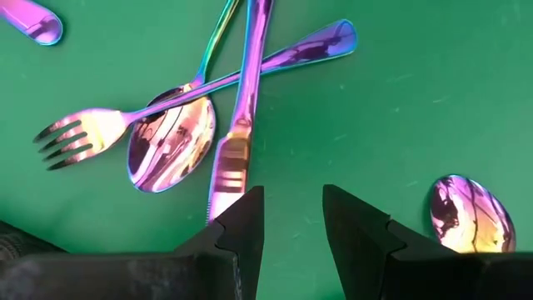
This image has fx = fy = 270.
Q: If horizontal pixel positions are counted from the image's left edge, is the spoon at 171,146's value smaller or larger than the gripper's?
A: smaller
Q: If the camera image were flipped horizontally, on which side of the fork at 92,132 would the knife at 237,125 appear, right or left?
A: left
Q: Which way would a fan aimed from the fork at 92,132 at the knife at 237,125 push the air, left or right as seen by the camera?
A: right
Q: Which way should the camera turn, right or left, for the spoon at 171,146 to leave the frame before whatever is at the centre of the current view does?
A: right
